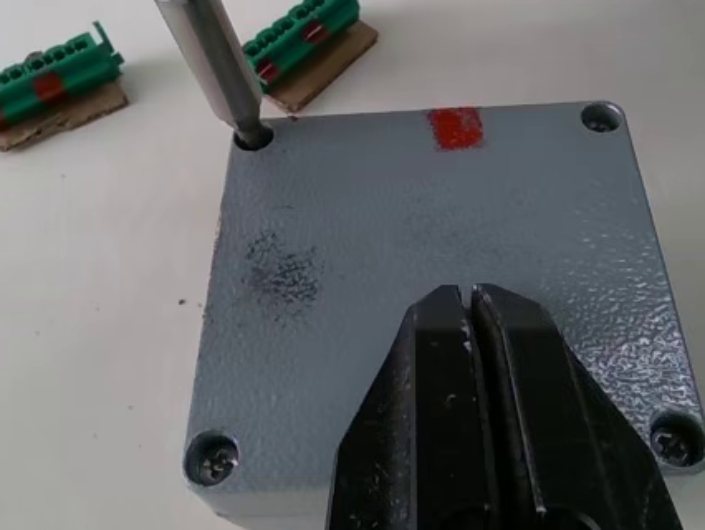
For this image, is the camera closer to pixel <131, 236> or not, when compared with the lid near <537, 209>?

Nope

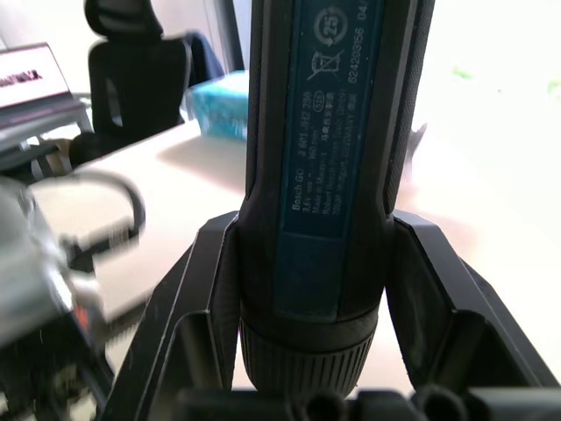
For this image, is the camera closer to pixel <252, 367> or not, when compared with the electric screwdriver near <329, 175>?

Nope

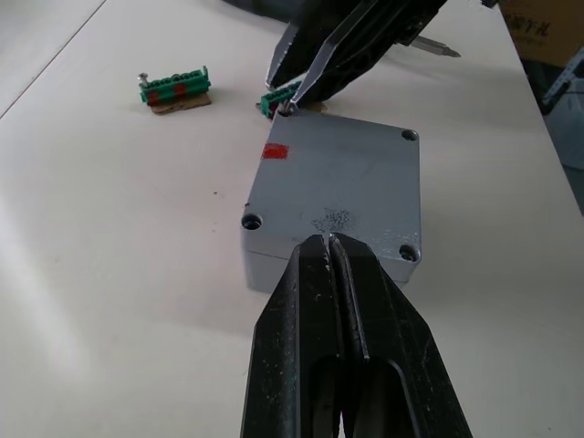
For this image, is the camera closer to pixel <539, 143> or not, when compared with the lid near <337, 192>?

Nope

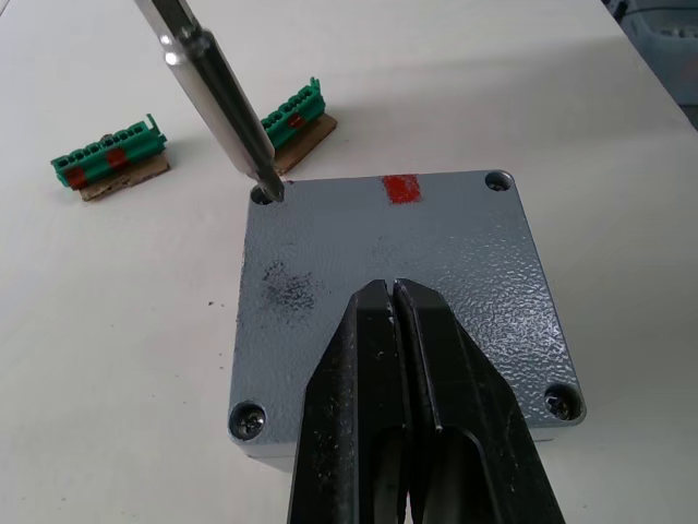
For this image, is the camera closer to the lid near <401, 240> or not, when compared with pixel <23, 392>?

Yep

